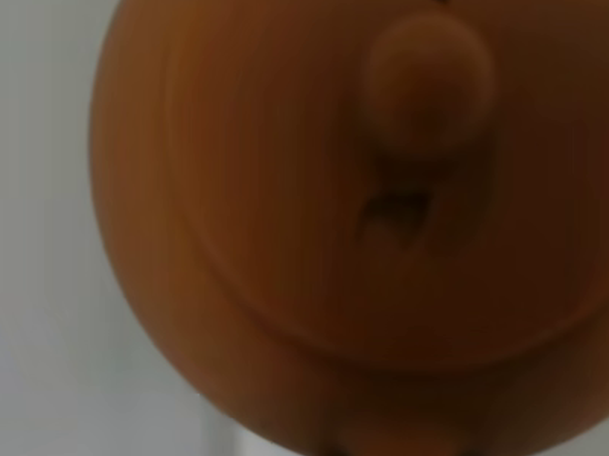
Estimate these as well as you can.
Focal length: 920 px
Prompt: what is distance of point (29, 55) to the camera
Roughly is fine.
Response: 35 centimetres

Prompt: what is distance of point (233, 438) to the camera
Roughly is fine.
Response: 34 centimetres

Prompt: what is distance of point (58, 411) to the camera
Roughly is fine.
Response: 35 centimetres

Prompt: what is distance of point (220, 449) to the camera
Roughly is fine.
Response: 35 centimetres

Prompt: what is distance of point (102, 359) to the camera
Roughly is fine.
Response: 35 centimetres

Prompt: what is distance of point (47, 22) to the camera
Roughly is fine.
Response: 36 centimetres

